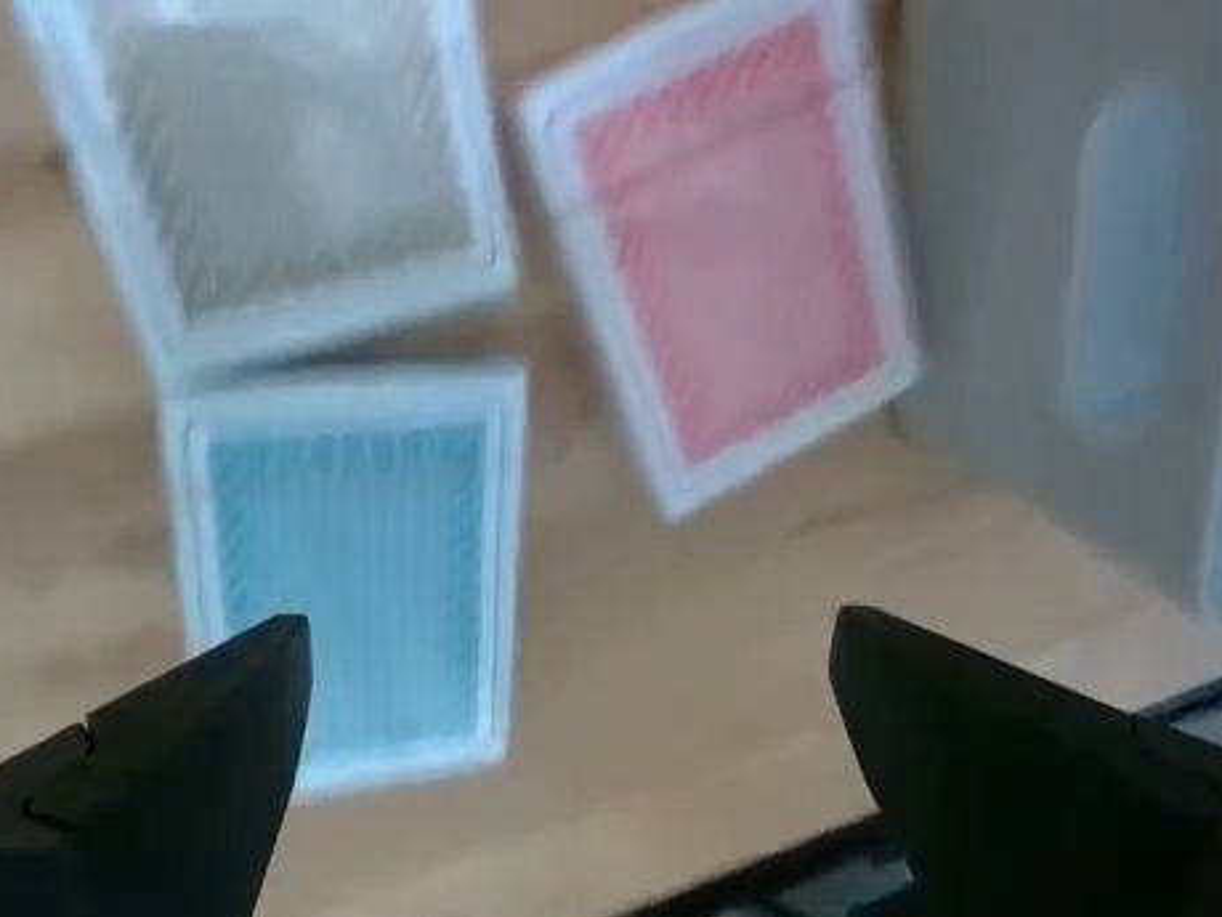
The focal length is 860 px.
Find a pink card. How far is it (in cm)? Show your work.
Pixel: (734, 240)
Edge pixels: (578, 300), (891, 188)
Size in the image = sqrt((891 - 578)^2 + (300 - 188)^2) = 332 px
Actual size: about 6.6 cm
Depth = focal length * actual size / size in the image = 860 * 6.6 / 332 = 17.1 cm
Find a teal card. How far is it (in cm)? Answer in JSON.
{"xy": [354, 575], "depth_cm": 16.4}
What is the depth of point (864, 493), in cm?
21.4
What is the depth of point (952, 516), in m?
0.225
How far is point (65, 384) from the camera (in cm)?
15.5
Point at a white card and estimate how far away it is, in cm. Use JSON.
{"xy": [282, 160], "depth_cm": 13.4}
